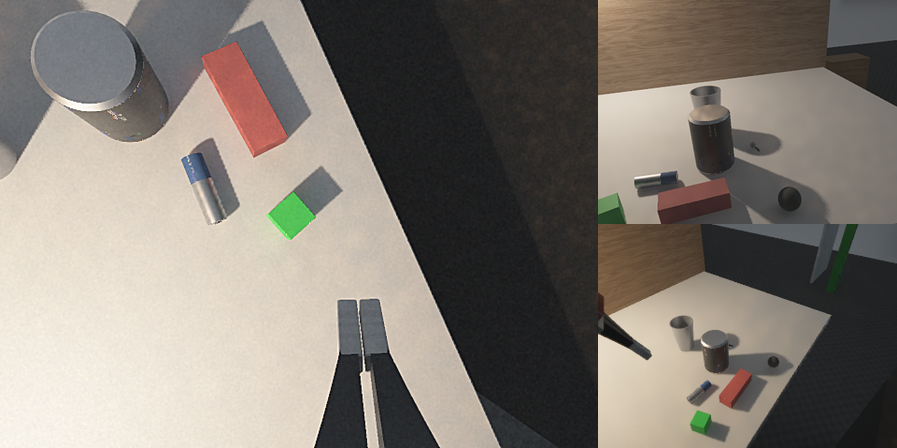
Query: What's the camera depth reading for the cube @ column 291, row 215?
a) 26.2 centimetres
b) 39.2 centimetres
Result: b
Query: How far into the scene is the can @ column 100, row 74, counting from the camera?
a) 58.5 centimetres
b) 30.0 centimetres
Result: b
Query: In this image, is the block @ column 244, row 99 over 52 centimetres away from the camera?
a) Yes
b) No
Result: b
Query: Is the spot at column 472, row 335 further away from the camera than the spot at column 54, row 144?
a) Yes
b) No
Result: a
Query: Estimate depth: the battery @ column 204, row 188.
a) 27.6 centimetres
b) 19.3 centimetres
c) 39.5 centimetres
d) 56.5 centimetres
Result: c
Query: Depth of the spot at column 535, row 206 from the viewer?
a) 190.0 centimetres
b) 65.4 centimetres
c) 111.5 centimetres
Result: b
